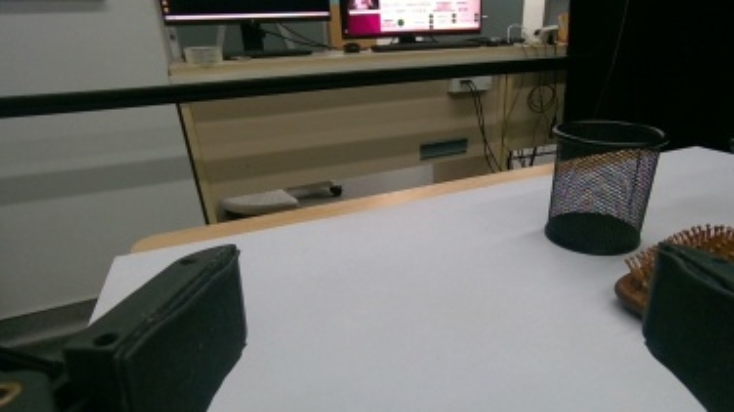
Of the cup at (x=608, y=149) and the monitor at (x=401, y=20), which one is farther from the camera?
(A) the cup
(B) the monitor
B
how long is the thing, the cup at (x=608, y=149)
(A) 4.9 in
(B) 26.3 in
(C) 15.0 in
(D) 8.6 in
A
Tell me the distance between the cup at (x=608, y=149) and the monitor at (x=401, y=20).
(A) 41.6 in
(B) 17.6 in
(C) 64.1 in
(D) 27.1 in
C
